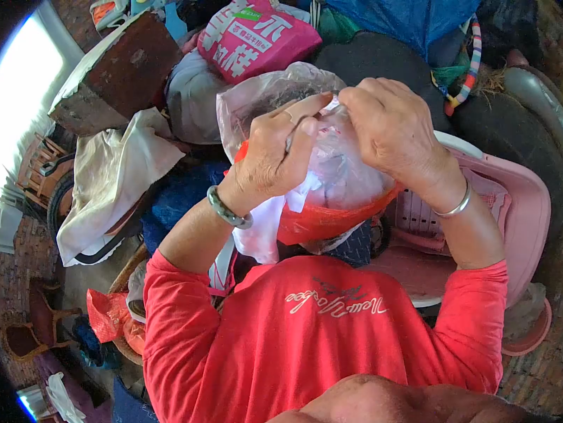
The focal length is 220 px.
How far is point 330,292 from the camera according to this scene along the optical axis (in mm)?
288

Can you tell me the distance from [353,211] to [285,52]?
0.638 metres

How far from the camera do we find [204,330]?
0.209m

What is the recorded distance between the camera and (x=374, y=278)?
314mm

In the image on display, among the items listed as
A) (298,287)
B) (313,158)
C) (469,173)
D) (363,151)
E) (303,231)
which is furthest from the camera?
(469,173)

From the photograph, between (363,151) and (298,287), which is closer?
(363,151)

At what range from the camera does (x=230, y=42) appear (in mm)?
615

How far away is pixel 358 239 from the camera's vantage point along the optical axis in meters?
0.576

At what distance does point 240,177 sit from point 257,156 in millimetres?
41

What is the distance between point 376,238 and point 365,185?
2.224 ft

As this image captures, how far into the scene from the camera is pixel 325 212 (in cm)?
32.8

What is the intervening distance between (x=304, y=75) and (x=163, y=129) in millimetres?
662

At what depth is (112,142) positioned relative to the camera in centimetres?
61.5

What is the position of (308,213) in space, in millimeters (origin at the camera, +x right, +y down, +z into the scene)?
(42, 3, 333)

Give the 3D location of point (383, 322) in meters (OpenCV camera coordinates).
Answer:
(0.127, 0.140, 0.227)

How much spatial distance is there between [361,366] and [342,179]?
0.897 feet

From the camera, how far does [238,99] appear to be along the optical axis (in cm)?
46.0

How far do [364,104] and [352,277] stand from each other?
10.41 inches

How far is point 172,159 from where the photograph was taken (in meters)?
0.596

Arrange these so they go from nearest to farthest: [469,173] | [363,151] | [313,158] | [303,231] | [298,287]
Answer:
[363,151], [298,287], [313,158], [303,231], [469,173]

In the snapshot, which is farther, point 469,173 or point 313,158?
point 469,173

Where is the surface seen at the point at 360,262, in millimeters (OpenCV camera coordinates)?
(216, 139, 556)

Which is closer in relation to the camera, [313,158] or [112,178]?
[313,158]
